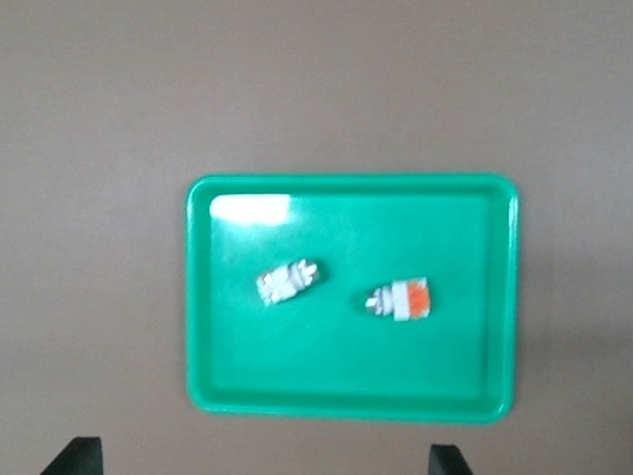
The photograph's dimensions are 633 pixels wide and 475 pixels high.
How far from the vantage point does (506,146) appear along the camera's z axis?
0.574m

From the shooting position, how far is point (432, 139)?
579 millimetres

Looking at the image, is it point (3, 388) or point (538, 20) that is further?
point (3, 388)

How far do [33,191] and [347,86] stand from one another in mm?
364

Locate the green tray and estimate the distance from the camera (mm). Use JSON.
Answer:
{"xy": [354, 402], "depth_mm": 578}

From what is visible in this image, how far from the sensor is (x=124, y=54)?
23.62 inches

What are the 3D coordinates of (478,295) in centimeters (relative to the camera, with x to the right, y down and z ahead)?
(16.8, 6.1, 57.7)

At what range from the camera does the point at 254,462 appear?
597mm

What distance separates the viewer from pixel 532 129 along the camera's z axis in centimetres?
57.2

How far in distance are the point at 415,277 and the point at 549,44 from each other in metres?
0.269

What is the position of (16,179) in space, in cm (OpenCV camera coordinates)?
(-33.6, -6.5, 61.0)

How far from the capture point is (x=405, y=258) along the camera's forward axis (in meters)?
0.581

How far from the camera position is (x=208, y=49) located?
59.3 centimetres

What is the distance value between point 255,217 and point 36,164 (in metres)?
0.255

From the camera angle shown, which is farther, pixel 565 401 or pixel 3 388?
pixel 3 388

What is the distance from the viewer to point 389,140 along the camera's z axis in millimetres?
582

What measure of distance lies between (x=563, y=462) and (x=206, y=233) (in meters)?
0.450
